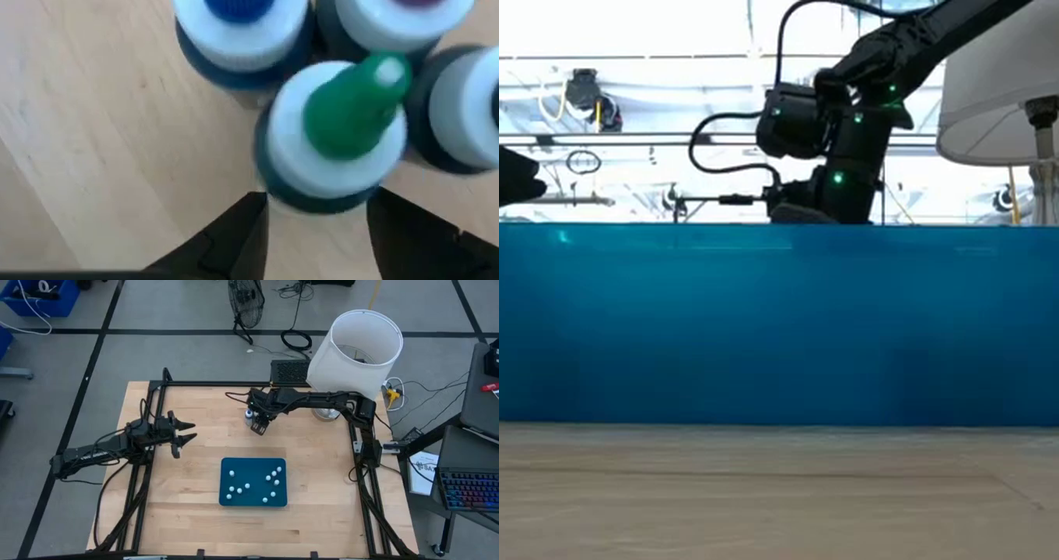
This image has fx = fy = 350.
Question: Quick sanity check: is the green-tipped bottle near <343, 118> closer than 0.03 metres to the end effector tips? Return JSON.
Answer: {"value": false}

